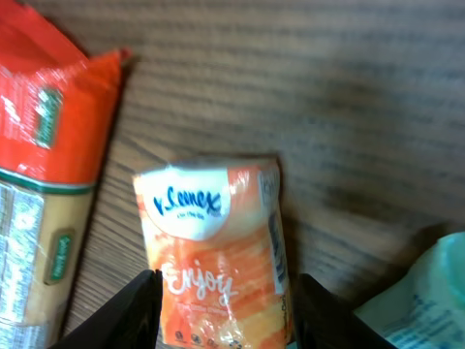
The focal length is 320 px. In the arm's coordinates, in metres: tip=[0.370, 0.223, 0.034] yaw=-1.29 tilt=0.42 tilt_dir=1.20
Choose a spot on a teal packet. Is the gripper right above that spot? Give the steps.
Teal packet: at (437, 311)
Where the gripper would land: (237, 272)
Error right in the image ≈ 0.060 m
Error up in the image ≈ -0.004 m
Image right, in the arm's axes = (cos(yaw), sin(yaw)) = (cos(-1.29), sin(-1.29)) = (0.277, -0.961)
Image up, in the arm's axes = (-sin(yaw), cos(yaw)) = (0.961, 0.277)
Move = error right × image right + error up × image up = 0.060 × (0.277, -0.961) + (-0.004) × (0.961, 0.277) = (0.013, -0.059) m
Goal = tip + move = (0.370, 0.223) + (0.013, -0.059) = (0.383, 0.164) m
Distance to move = √(0.013² + (-0.059)²) = 0.060 m
Lined up (within 0.02 m)? 0.060 ≥ 0.02, so no
